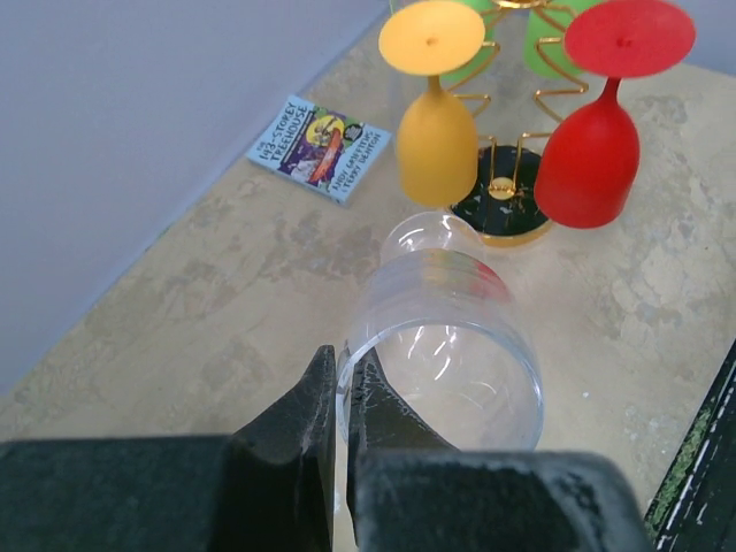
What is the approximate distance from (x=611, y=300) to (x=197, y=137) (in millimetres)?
612

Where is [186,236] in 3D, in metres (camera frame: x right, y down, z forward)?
(-0.282, -0.066, 0.673)

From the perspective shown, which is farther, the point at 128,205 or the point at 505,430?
the point at 128,205

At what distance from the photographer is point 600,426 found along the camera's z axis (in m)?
0.467

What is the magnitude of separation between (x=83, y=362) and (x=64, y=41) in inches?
15.63

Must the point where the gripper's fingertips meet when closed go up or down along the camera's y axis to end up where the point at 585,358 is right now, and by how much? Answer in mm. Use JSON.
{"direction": "down", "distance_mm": 63}

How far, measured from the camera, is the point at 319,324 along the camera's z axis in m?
0.572

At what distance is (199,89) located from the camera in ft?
2.079

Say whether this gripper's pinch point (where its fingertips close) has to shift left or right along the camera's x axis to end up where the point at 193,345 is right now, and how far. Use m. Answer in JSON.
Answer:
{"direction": "left", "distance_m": 0.230}

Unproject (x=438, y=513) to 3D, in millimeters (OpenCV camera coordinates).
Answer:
(4, 16, 30)

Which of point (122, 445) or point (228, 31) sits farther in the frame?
point (228, 31)

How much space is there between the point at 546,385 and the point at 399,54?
37.3 cm

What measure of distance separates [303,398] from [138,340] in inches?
23.49

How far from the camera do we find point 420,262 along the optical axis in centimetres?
16.6

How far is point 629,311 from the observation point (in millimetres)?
514

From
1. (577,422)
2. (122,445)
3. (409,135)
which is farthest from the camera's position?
(577,422)

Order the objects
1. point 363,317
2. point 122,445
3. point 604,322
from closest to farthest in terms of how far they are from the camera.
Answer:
point 122,445 → point 363,317 → point 604,322

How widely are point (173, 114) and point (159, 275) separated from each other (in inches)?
9.02

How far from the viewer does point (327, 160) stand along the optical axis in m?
0.668

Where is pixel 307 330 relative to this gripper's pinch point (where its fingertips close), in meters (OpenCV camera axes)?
(-0.076, 0.040, 0.423)

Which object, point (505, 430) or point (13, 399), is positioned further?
point (13, 399)

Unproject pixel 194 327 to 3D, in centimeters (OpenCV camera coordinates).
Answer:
(-24.1, 6.4, 60.1)

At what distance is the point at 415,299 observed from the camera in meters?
0.141

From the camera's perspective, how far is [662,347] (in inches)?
19.33

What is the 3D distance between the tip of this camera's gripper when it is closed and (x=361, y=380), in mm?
39

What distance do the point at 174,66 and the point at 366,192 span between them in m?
0.306

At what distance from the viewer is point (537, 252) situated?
0.567m
